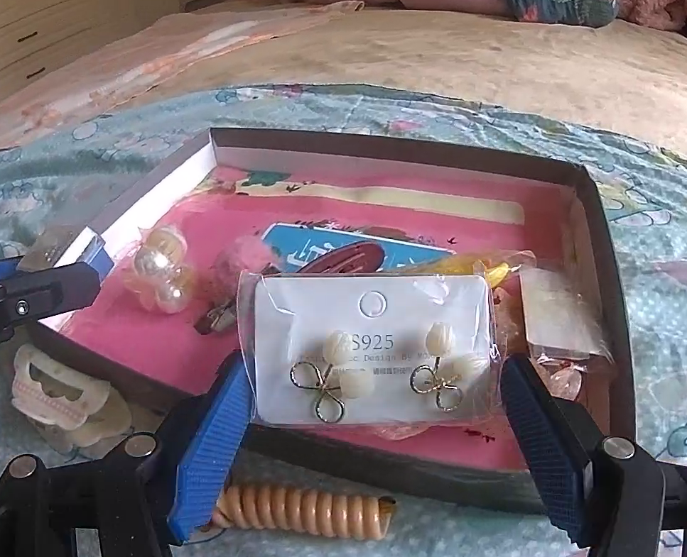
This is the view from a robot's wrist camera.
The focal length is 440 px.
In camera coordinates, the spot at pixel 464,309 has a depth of 0.108 m.
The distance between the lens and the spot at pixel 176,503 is 0.066 m.
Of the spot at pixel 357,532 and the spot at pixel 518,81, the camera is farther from the spot at pixel 518,81.
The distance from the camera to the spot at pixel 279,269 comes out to 0.219 m.
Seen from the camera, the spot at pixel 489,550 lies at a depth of 0.128 m.
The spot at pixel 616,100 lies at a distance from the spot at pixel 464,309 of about 0.540 m.
